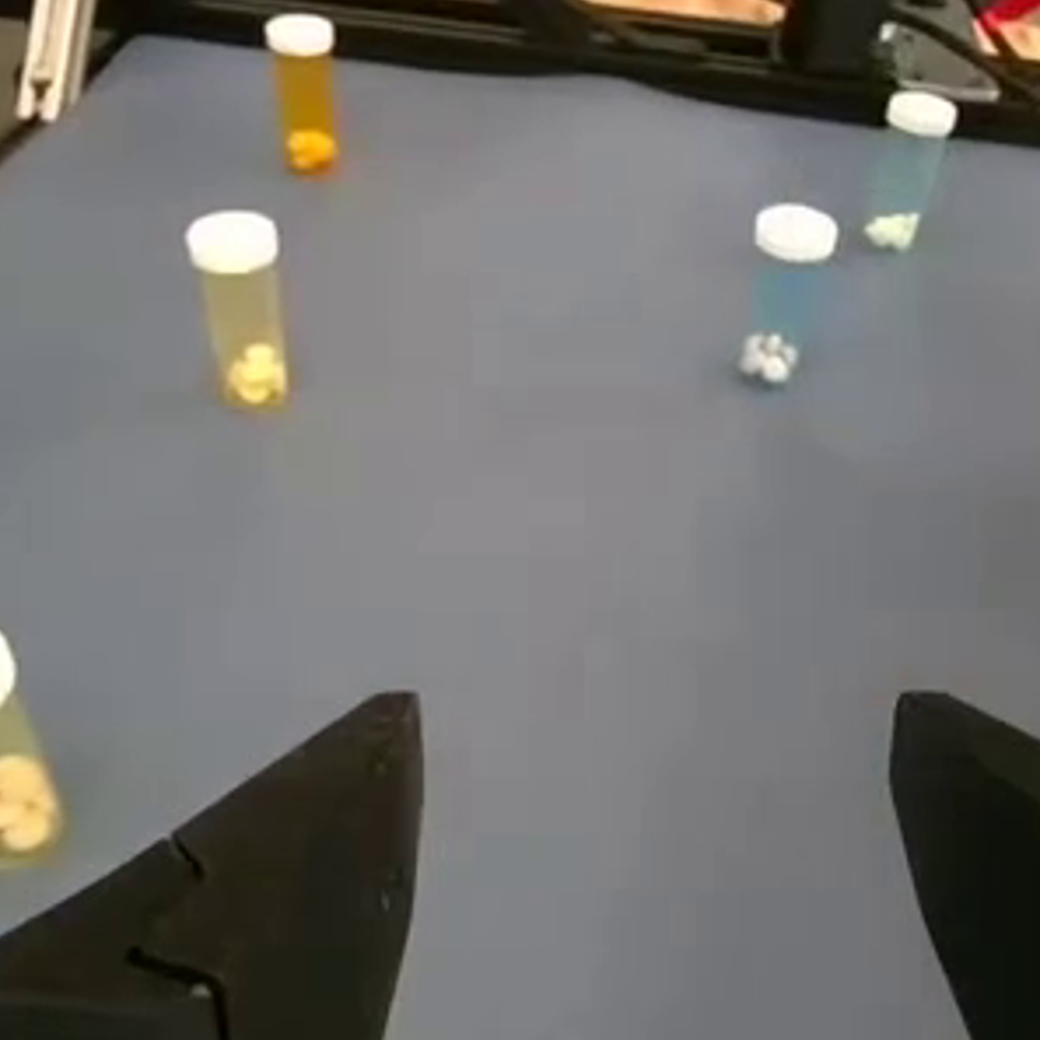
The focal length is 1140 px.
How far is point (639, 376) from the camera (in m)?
0.42
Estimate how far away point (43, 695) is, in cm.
29.7
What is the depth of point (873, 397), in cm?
41.7
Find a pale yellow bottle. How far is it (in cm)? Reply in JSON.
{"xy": [229, 236], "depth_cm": 35.4}
